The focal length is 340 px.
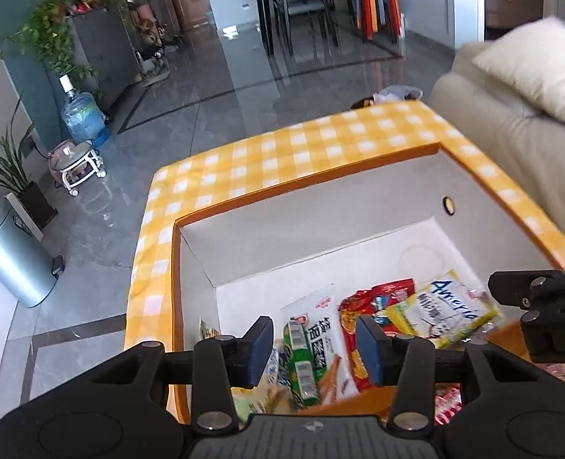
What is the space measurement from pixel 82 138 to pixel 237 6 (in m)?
3.03

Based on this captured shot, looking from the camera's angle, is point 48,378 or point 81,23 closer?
point 48,378

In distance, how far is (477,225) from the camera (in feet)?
0.99

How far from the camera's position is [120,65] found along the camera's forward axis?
2.63 metres

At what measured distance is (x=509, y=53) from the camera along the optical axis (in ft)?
1.76

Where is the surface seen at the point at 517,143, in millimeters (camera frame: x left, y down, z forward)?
(-474, -184, 549)

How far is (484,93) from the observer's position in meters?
0.67

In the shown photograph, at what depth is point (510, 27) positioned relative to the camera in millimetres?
2225

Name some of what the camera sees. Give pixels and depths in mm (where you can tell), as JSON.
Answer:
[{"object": "green stick", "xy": [301, 366], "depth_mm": 269}, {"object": "white packet", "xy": [317, 316], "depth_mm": 302}, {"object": "red packet", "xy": [378, 299], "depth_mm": 308}, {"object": "orange-rimmed box", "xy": [304, 182], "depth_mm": 326}, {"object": "water jug", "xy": [84, 117]}]

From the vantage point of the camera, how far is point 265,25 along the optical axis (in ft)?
8.86

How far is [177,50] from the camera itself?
12.929ft

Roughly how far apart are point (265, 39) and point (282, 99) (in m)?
1.38

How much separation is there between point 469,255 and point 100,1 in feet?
11.91

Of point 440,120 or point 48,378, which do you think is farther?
point 48,378

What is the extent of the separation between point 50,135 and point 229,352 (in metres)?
2.56

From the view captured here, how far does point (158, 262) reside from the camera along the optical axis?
455 mm

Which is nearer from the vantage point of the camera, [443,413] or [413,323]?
[443,413]

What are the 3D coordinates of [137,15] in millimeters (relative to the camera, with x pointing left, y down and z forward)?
(2168, -3081, 3804)
